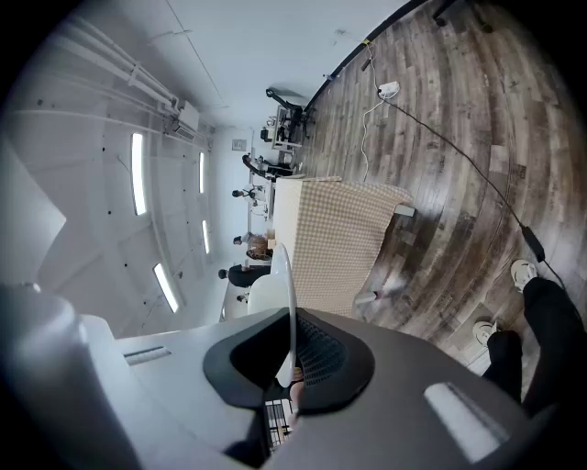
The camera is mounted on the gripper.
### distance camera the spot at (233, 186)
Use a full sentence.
Along the camera's viewing axis, the spot at (233, 186) is 5.10 m out.

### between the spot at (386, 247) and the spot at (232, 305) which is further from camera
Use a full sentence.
Between the spot at (386, 247) and the spot at (232, 305), the more distant from the lens is the spot at (232, 305).

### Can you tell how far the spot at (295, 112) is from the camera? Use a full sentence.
The range from the camera to the spot at (295, 112) is 2.20 m.

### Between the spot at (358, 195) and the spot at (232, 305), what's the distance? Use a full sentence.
The estimated distance from the spot at (232, 305) to the spot at (358, 195) is 5.52 m.

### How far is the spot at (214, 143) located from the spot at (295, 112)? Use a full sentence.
The actual distance between the spot at (214, 143) and the spot at (295, 112) is close to 3.88 m.

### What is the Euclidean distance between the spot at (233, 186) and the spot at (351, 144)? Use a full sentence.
From the spot at (233, 186) to the spot at (351, 144) it is 5.00 m.

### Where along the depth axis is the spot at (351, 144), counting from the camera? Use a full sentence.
From the lens, the spot at (351, 144) is about 1.29 m away.

